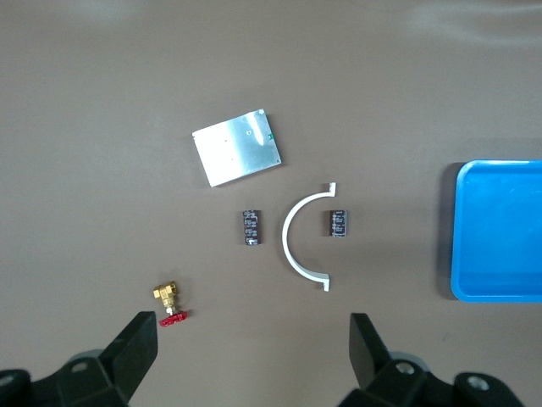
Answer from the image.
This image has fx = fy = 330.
direction to move the metal plate seen at column 235, row 147 to reach the blue tray seen at column 497, row 224, left or right: right
Vertical direction of the metal plate seen at column 235, row 147 from the blue tray seen at column 497, row 224 in the frame: up
